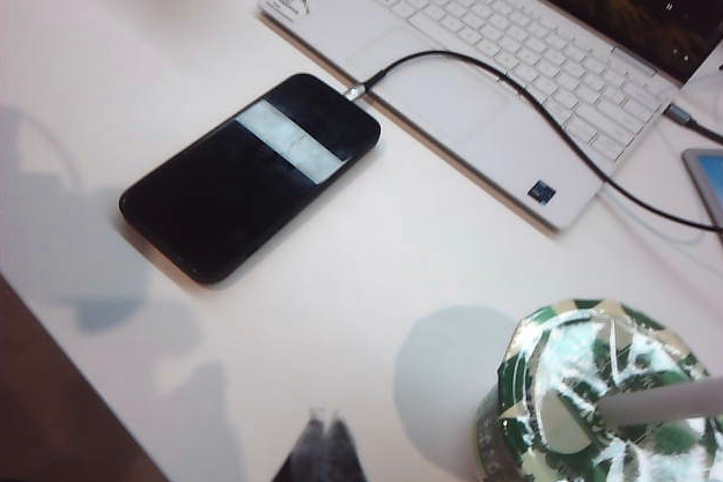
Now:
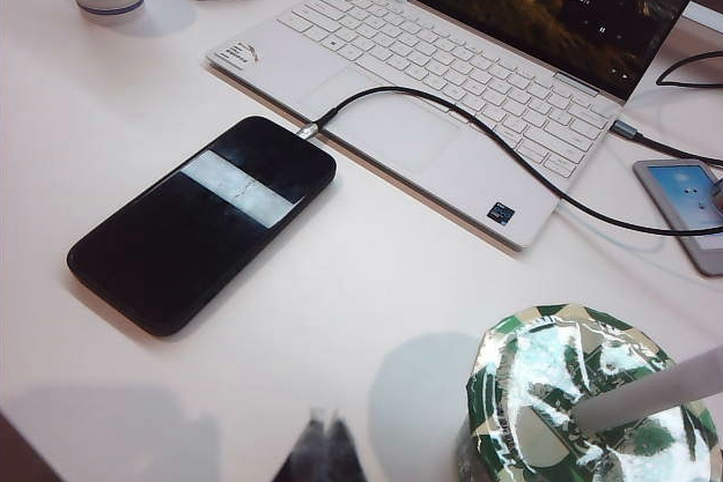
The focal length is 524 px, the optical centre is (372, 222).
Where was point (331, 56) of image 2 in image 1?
[383, 12]
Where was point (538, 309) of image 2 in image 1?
[575, 302]
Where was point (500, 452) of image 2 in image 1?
[526, 436]
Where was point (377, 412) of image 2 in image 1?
[403, 376]
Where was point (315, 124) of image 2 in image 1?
[363, 85]
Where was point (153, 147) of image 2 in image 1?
[203, 96]
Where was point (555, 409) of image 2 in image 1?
[582, 400]
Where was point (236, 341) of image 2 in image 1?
[275, 296]
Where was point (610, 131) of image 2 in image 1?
[663, 114]
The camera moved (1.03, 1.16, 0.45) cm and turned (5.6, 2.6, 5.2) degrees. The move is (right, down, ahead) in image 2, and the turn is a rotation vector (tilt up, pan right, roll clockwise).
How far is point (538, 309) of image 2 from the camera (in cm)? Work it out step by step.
Match in image 1: (575, 302)
Lens distortion: small
Corrected for the turn = (575, 302) rotated by (-5.6, -2.6, -5.2) degrees = (560, 336)
Disparity in y = 336 − 309 = 27 px
Pixels from centre = 336 − 222 = 114 px
Depth = (focal length × move down − pixels from centre × move ahead) / disparity = (524 × 1.16 − 114 × 0.45) / 27 = (607.84 − 51.3) / 27 = 556.54 / 27 = 20.6 cm
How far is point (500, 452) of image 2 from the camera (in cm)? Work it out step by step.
Match in image 1: (526, 436)
Lens distortion: small
Corrected for the turn = (526, 436) rotated by (-5.6, -2.6, -5.2) degrees = (528, 480)
Disparity in x = 528 − 500 = 28 px
Pixels from centre = 528 − 372 = 156 px
Depth = (focal length × move right − pixels from centre × move ahead) / disparity = (524 × 1.03 − 156 × 0.45) / 28 = (539.72 − 70.2) / 28 = 469.52 / 28 = 16.8 cm
